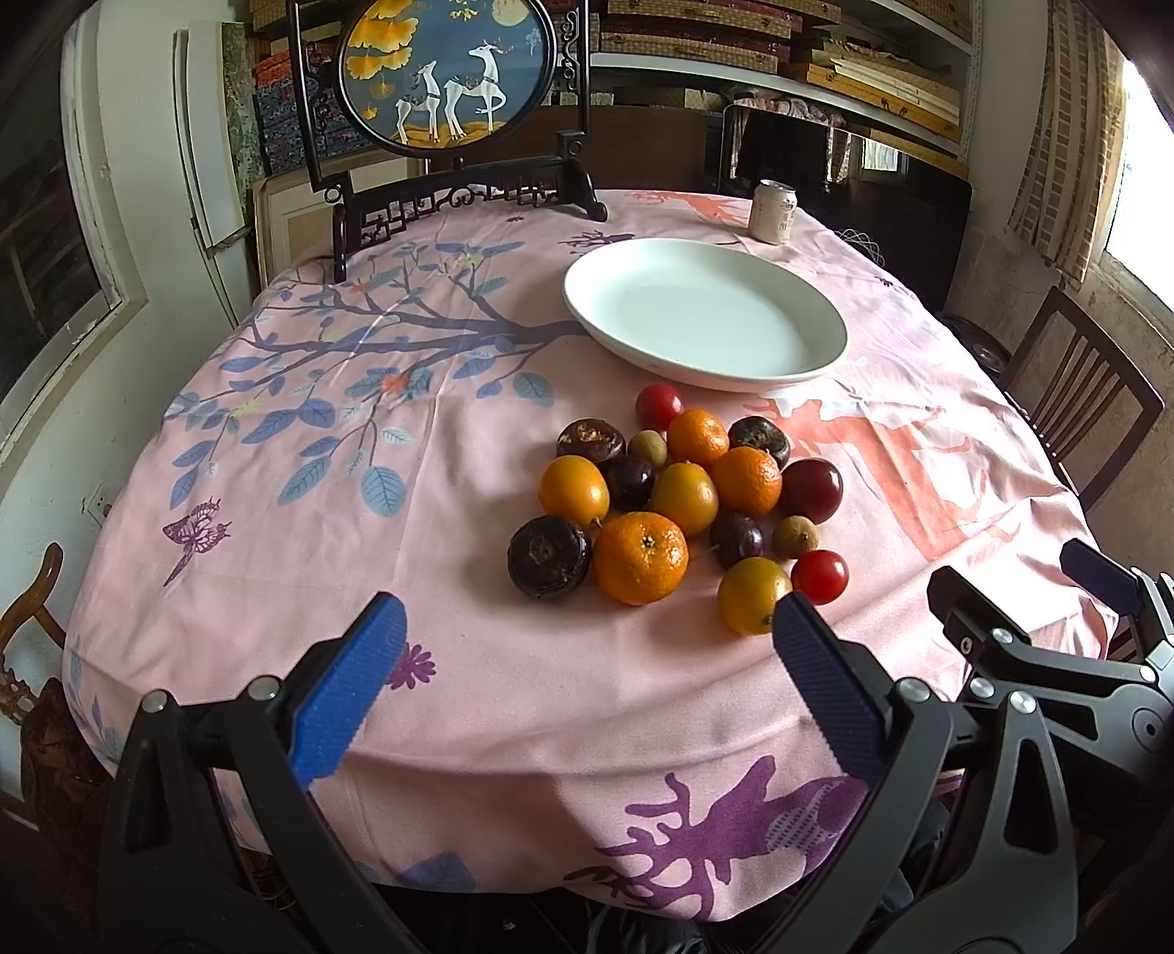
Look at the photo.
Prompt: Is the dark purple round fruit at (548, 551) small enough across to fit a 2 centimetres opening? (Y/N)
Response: N

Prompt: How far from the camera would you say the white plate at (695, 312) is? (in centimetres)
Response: 38.8 centimetres

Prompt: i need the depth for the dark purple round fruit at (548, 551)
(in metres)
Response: 0.207 metres

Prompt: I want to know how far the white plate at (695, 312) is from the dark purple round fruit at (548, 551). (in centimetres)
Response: 28.1 centimetres

